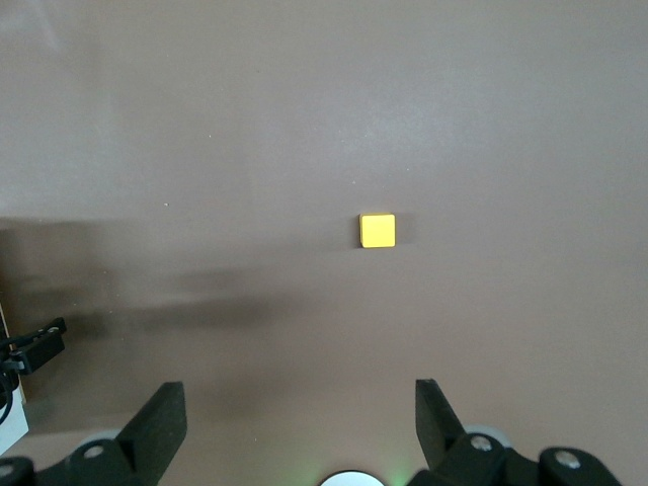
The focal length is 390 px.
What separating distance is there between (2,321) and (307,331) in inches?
19.42

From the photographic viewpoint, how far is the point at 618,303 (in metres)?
0.664

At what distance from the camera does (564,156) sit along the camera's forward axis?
62.7 centimetres

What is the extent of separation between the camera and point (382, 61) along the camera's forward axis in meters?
0.610

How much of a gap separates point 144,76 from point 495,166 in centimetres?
58.3

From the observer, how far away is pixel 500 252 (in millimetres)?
655

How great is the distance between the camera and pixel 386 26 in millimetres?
601

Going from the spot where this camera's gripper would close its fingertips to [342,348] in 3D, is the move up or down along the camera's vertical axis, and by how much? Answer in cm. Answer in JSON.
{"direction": "down", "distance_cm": 12.4}

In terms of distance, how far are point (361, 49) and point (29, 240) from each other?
2.107 ft

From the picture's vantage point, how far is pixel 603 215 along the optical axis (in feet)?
2.101

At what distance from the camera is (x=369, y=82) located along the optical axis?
24.22 inches

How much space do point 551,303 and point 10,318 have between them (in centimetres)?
94.9

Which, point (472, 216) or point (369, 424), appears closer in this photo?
point (472, 216)

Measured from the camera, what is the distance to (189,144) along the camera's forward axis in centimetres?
63.7

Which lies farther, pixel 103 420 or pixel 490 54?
pixel 103 420

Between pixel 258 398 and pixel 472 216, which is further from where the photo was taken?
pixel 258 398

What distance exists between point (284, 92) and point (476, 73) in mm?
304

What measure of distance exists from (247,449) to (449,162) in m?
0.627

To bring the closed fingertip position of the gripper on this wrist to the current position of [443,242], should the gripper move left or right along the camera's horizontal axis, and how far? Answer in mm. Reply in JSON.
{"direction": "right", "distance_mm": 207}

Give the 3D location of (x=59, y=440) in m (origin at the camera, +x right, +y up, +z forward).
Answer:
(-0.504, -0.370, 0.732)

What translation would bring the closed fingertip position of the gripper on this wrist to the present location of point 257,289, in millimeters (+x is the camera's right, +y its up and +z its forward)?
(-108, -17, 512)

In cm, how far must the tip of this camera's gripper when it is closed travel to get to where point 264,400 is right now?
59.9

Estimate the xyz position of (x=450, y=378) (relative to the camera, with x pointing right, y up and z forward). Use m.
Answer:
(0.220, -0.238, 0.694)

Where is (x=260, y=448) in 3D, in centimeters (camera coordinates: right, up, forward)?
(-12.3, -37.9, 72.6)

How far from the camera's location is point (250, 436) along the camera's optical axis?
72.2 cm
